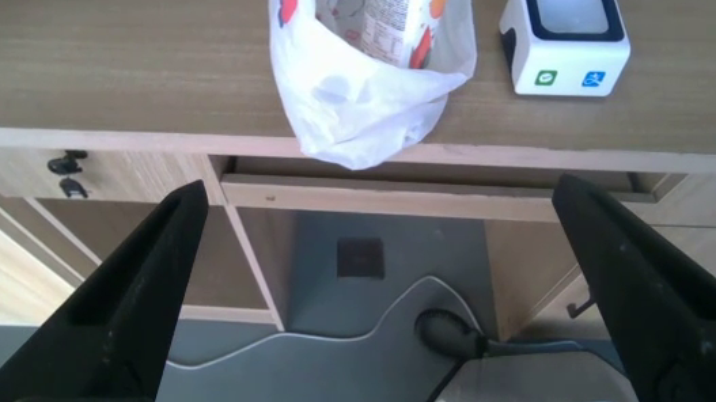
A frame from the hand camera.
The 3D distance between the spot at pixel (212, 311) and the spot at pixel (338, 310) comes to 27.5cm.
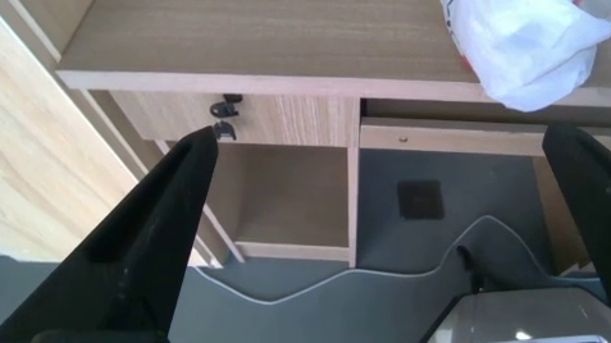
The 3D distance between the spot at pixel (324, 161) and the spot at pixel (442, 202) comes to 32.0cm.
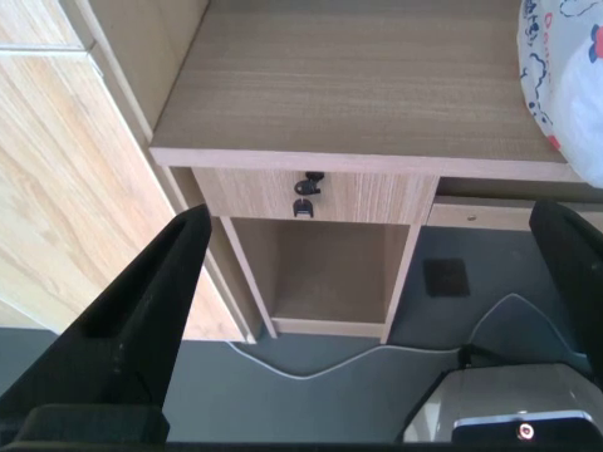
The 3D distance between the spot at pixel (429, 53) and the spot at pixel (495, 309) comes to 73.2cm.
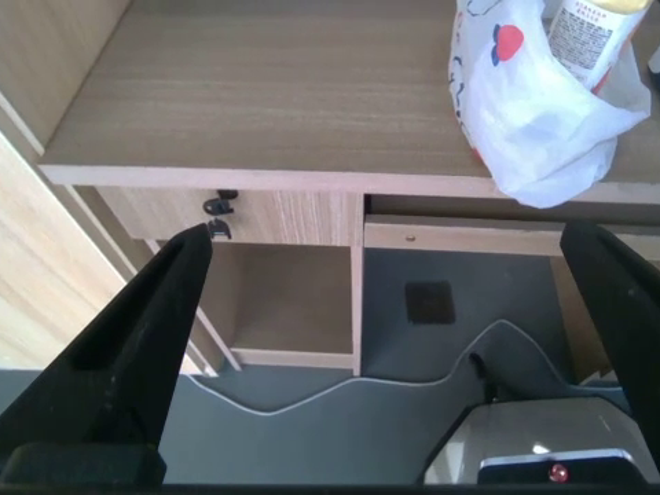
The 3D distance between the spot at pixel (231, 50) and the spot at pixel (121, 127) comes to 15.6cm.
